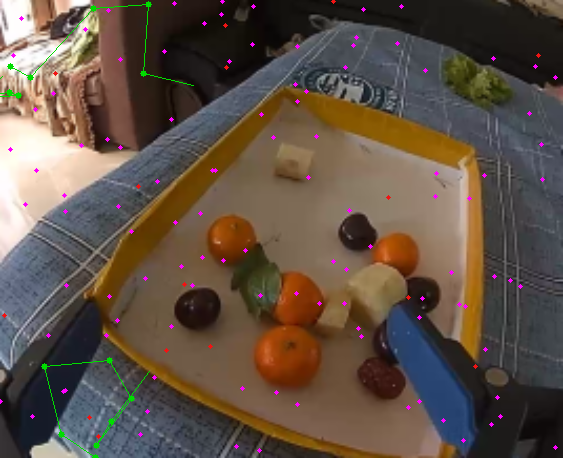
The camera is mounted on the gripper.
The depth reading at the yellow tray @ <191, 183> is 10.4 inches.
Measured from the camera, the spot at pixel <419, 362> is 3.6 inches away.
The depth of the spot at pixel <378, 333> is 8.1 inches.
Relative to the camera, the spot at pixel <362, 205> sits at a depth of 12.1 inches.
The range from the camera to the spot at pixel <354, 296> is 8.4 inches.
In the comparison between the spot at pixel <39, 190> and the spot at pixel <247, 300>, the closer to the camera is the spot at pixel <247, 300>.
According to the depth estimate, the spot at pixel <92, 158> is 58.4 inches from the camera.
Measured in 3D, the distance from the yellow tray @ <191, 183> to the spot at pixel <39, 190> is 58.5 inches.
